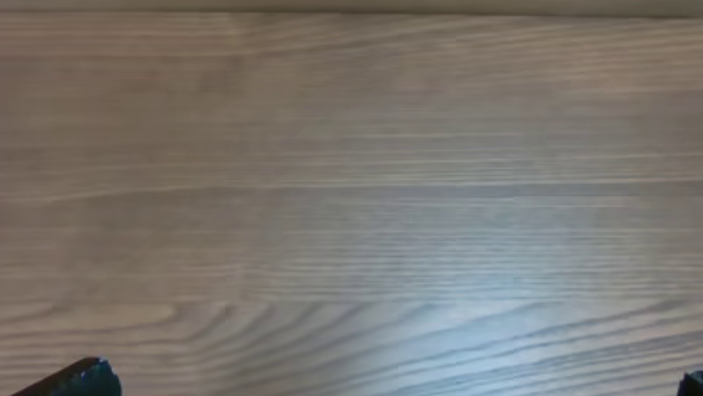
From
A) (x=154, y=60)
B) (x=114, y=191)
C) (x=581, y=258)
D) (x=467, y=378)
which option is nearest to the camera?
(x=467, y=378)

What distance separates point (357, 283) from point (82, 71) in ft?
0.950

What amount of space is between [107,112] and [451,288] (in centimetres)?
30.6

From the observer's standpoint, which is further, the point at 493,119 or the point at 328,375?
the point at 493,119

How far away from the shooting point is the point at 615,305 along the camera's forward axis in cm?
41.9

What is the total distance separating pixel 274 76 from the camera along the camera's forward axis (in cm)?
49.2

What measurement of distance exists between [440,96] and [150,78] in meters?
0.240

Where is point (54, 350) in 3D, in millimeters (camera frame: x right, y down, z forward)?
(-203, 105, 421)

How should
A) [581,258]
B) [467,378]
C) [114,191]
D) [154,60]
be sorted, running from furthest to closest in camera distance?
1. [154,60]
2. [114,191]
3. [581,258]
4. [467,378]

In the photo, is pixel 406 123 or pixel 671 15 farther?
pixel 671 15

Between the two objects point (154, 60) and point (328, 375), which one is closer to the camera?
point (328, 375)

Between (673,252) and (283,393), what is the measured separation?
1.008 ft

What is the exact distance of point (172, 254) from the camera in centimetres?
44.2

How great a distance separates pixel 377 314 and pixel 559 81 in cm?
24.9

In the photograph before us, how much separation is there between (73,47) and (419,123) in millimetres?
297

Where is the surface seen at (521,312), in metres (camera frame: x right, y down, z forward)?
(0.125, 0.083, 0.419)

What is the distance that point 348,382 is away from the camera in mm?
407

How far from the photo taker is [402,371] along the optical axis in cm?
40.8

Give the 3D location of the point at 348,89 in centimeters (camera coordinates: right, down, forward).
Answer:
(-0.1, -9.0, 48.6)

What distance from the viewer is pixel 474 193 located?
45.1cm

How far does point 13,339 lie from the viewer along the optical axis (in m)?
0.424

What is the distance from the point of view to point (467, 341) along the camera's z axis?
413 millimetres

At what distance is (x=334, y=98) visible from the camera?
1.588 feet
